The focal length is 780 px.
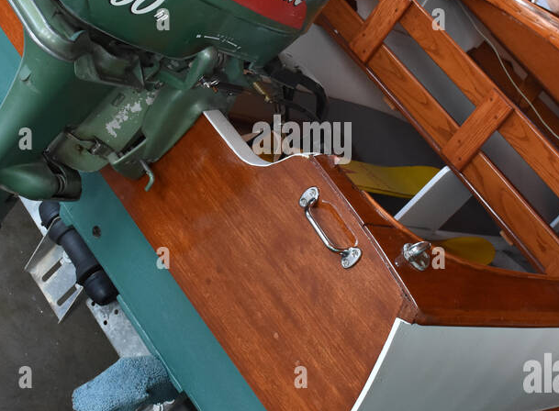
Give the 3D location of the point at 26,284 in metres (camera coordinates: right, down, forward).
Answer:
(-0.73, 0.23, 2.29)

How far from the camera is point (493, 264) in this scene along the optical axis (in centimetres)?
276

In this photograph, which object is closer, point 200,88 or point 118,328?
point 200,88

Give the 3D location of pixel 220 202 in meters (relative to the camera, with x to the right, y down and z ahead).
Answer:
(-0.11, -0.01, 1.54)

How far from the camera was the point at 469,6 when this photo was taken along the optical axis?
288cm

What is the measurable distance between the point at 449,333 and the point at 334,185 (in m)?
0.32

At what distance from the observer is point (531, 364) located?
171cm

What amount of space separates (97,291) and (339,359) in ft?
2.24

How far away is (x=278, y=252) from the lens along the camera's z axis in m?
1.44

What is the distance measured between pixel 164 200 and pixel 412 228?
0.92m

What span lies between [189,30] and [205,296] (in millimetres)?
519

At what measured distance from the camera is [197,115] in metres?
1.56

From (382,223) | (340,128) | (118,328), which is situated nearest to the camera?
(382,223)

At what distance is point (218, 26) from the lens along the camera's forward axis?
1432 millimetres

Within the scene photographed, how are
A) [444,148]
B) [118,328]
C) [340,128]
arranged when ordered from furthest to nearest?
[340,128]
[444,148]
[118,328]

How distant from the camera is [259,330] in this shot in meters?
1.47

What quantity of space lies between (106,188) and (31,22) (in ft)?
1.61

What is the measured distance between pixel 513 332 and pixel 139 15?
92 centimetres

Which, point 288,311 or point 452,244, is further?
point 452,244

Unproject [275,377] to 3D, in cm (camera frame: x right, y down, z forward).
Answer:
(-1, 31, 144)

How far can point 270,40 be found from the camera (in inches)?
61.2

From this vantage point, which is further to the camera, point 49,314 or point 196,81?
point 49,314

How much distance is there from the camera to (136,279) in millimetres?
1736
